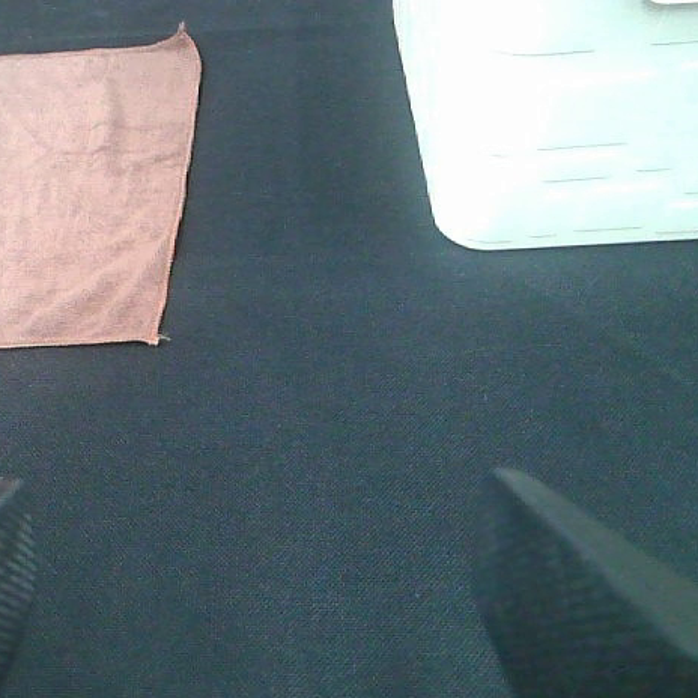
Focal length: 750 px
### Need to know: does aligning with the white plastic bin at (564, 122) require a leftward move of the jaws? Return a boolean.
false

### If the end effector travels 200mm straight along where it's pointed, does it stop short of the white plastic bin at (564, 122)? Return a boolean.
true

